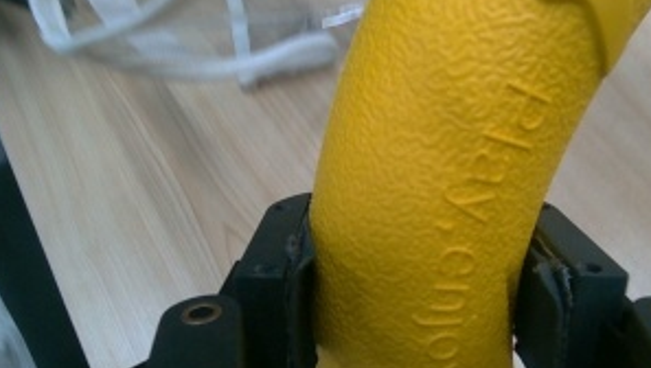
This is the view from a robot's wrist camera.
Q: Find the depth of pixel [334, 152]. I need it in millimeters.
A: Around 75 millimeters.
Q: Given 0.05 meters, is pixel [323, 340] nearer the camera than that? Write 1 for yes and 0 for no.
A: 0
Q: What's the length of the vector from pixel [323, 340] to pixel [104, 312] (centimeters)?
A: Straight line: 22.9 centimeters.
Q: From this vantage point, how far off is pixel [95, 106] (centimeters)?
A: About 33.4 centimeters.
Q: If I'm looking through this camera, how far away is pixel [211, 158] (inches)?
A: Somewhere near 11.6 inches.
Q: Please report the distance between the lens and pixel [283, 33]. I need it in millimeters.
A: I'd estimate 317 millimeters.
